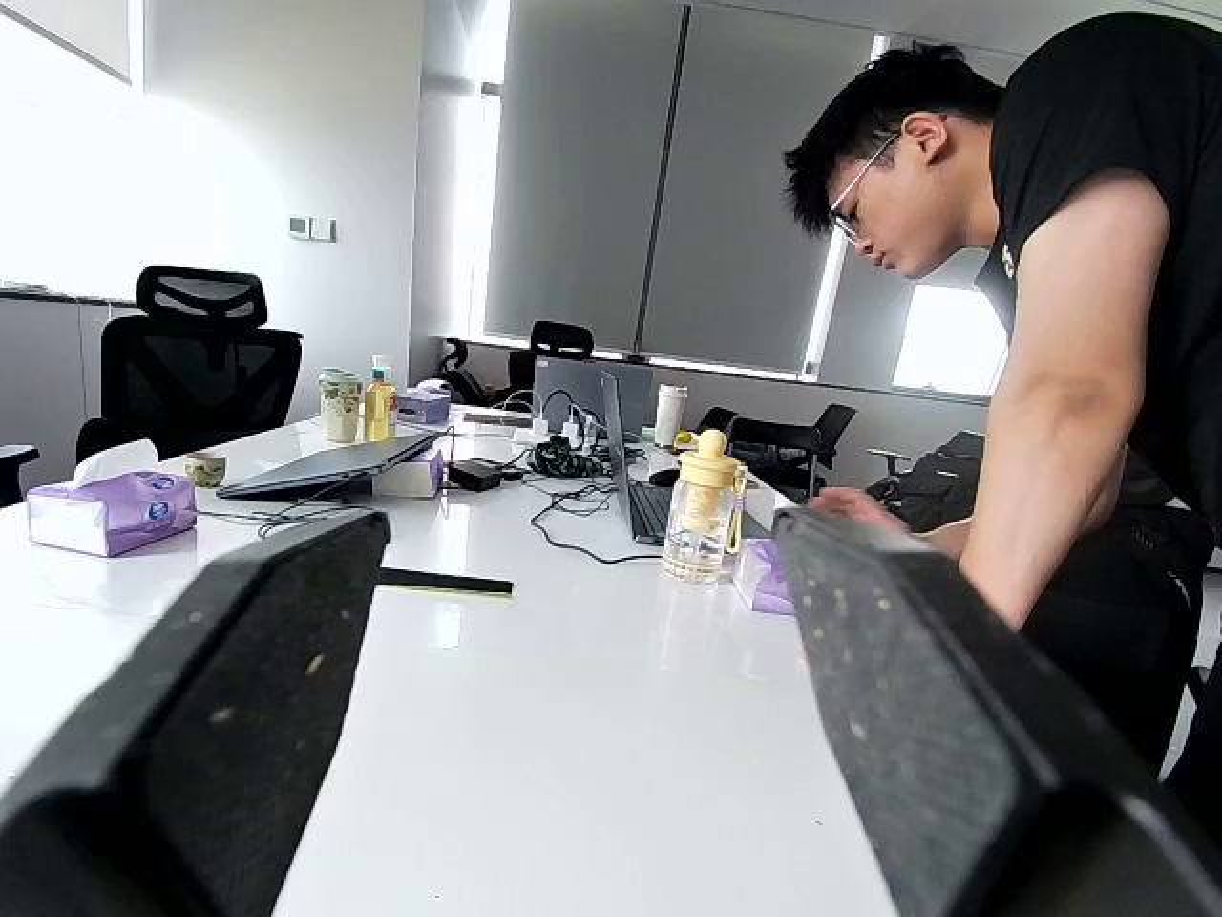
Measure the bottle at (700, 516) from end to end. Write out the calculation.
Physical span ~ 18.5 cm
Edge pixels: (688, 579), (717, 431)
Span in the image = sqrt((717 - 688)**2 + (579 - 431)**2) = 151 px
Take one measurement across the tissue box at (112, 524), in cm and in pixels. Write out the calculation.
Physical span ~ 7.6 cm
Edge pixels: (106, 480), (117, 552)
Span in the image = sqrt((117 - 106)**2 + (552 - 480)**2) = 73 px
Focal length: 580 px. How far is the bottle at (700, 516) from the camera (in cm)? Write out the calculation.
Distance from the camera = focal length * physical span / span in the image = 580 * 18.5 / 151 = 71.1 cm
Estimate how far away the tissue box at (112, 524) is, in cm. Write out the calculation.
Distance from the camera = focal length * physical span / span in the image = 580 * 7.6 / 73 = 60.4 cm
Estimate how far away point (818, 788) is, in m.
0.389
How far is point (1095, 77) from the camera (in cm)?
46.9
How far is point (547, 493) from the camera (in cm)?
101.7
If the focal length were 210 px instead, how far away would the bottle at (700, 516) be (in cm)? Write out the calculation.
Distance from the camera = focal length * physical span / span in the image = 210 * 18.5 / 151 = 25.7 cm
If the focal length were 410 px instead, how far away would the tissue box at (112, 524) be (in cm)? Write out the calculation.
Distance from the camera = focal length * physical span / span in the image = 410 * 7.6 / 73 = 42.7 cm
